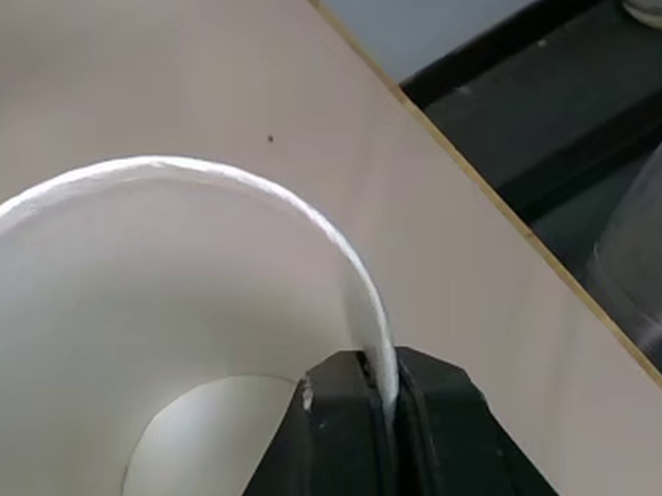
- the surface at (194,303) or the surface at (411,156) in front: The surface at (194,303)
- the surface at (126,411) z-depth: 13.8 cm
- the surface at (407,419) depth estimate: 7.5 cm
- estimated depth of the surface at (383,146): 32.5 cm
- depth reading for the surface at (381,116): 33.1 cm
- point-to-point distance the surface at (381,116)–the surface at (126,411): 21.8 cm
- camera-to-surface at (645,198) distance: 44.0 cm
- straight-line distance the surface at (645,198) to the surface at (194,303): 37.3 cm
